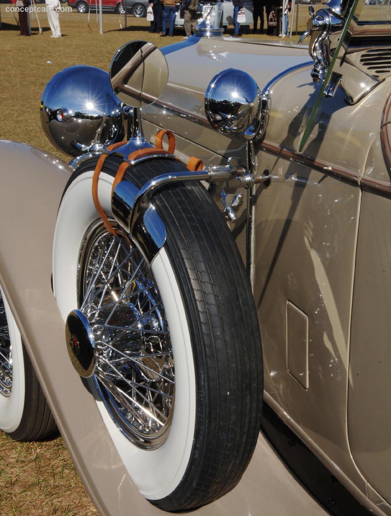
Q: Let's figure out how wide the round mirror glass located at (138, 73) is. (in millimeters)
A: roughly 129 mm
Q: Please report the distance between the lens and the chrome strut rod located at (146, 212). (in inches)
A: The chrome strut rod located at (146, 212) sits about 56.6 in away.
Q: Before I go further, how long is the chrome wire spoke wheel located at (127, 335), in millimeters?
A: close to 476 mm
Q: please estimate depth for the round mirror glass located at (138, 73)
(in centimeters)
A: Depth: 159.9 cm.
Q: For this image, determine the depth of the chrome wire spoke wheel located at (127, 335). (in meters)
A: 1.653 m.
